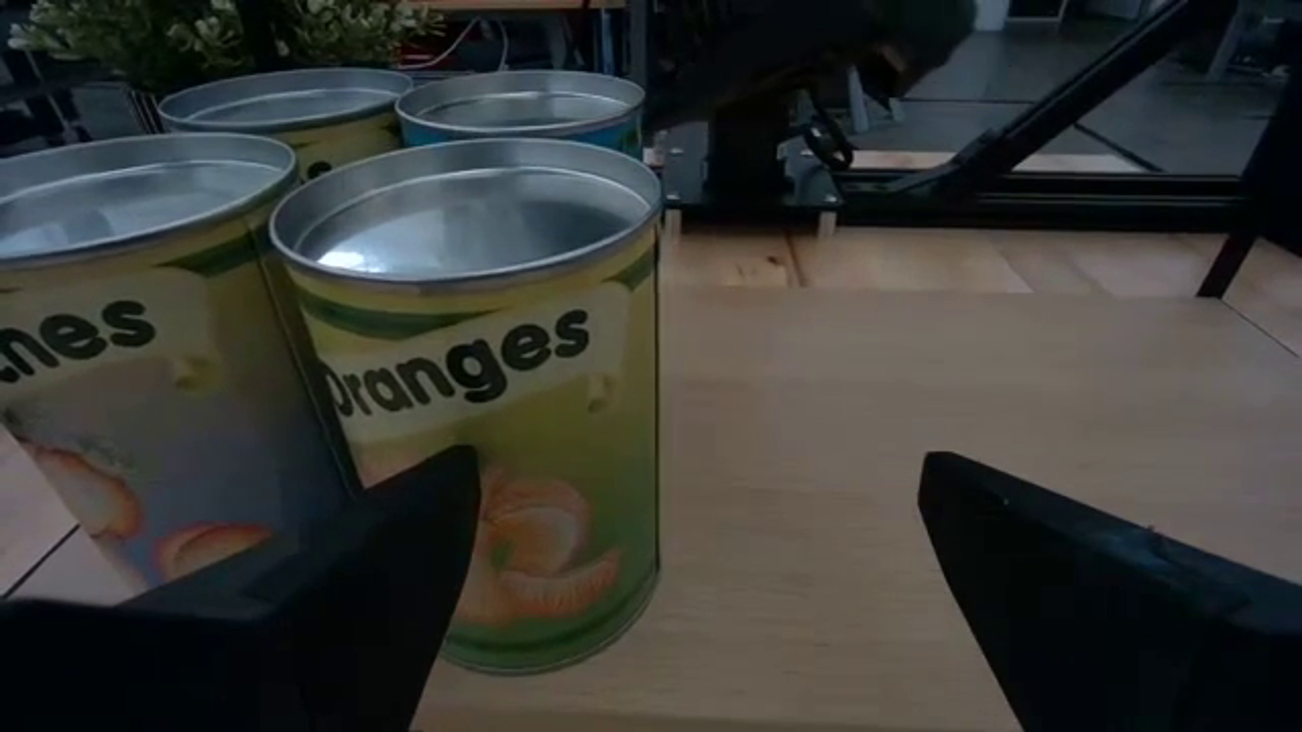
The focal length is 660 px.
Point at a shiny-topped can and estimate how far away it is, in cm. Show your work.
Location: (566, 104)
Opposite edges: (399, 103), (639, 117)
Size in pixels = √((639 - 399)² + (117 - 103)²) = 240 px
Real size ≈ 6.7 cm
Depth = focal length · real size / size in pixels = 660 · 6.7 / 240 = 18.4 cm
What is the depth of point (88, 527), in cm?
13.7
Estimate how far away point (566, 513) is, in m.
0.136
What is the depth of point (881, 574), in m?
0.172
